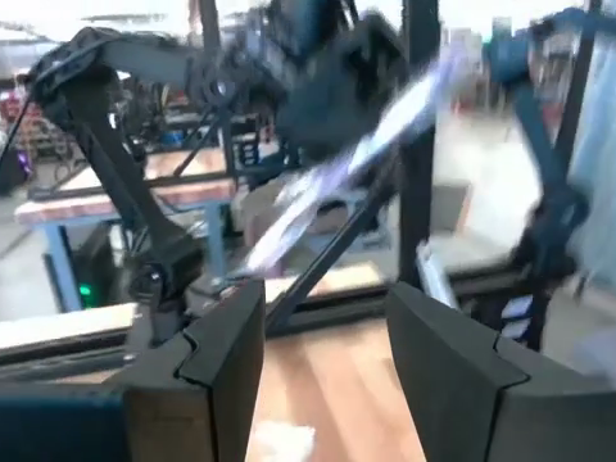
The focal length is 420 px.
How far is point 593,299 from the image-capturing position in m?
2.241

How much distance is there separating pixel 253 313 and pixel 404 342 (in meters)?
0.035

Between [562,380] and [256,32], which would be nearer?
[562,380]

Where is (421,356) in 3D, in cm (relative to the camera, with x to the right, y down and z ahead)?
(2.3, 2.5, 8.5)

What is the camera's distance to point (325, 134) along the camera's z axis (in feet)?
0.969

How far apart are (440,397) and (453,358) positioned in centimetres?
1.0

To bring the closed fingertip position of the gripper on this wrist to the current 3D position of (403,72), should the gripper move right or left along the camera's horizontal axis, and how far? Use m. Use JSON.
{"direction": "right", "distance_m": 0.068}

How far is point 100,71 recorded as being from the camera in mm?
502

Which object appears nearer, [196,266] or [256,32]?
[256,32]

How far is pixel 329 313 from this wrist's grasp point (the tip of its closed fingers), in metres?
0.517

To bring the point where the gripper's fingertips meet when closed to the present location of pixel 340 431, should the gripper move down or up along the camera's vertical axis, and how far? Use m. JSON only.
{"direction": "down", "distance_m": 0.190}

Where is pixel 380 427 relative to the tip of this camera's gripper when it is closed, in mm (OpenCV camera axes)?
(70, 186, 325)

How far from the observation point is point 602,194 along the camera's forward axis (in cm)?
217.8

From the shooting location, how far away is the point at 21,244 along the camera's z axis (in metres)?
3.407

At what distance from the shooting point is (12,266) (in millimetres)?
2980

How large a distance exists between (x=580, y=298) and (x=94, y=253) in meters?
2.465

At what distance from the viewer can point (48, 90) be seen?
47.5cm

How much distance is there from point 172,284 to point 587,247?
2.439m

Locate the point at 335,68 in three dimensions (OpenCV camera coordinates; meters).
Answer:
(0.019, -0.114, 0.292)

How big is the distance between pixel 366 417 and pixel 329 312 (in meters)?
0.191

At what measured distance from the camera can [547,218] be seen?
0.658 metres

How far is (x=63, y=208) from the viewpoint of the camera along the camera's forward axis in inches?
49.91

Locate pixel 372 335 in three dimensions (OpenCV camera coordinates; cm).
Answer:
(9.0, 14.7, 58.9)

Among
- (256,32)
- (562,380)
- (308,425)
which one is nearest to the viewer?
(562,380)

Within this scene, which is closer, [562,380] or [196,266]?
[562,380]

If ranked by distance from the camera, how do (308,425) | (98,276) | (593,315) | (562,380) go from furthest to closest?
(593,315) > (98,276) > (308,425) > (562,380)

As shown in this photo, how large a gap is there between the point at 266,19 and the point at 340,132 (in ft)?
0.302
